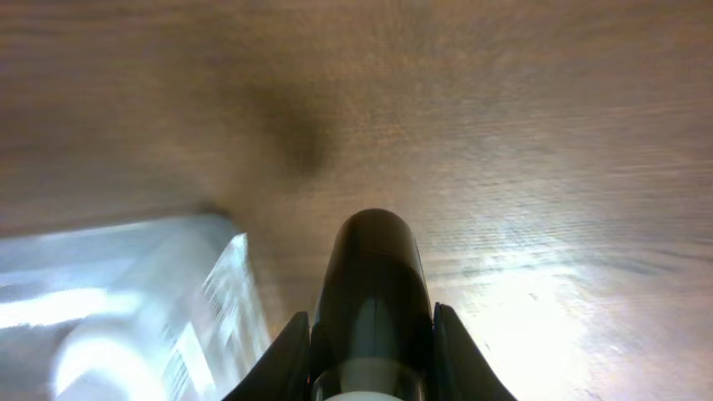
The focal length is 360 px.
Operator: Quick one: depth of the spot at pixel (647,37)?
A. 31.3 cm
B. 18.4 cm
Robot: B.
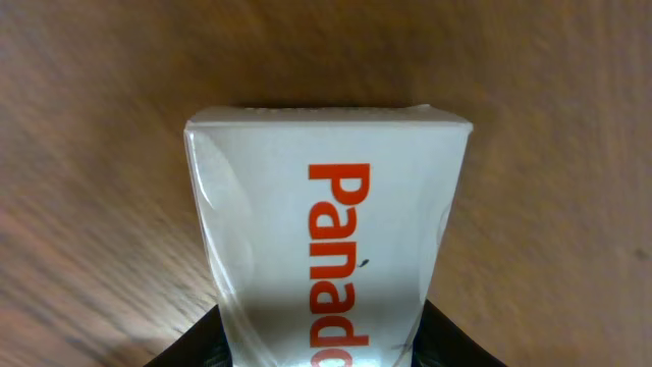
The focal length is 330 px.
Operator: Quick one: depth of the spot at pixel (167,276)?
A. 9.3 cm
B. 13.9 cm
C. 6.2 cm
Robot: A.
